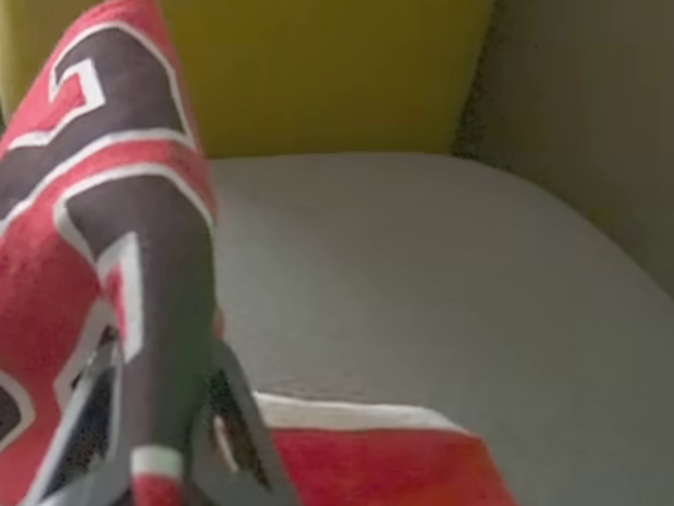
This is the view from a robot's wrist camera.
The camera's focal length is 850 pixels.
Camera distance of the spot at [110, 116], in centimetres? Number only.
12.0
the spot at [246, 67] or the spot at [45, 379] nearer to camera
spot at [45, 379]
Work out how far the spot at [530, 467] is from the spot at [379, 93]. [centimetres] Number only.
30.0
What's nearer the camera in this picture, the spot at [379, 93] or the spot at [341, 501]?
spot at [341, 501]
How far is the spot at [442, 424] from me, looking through this camera, in centimetres? Number only.
30.3
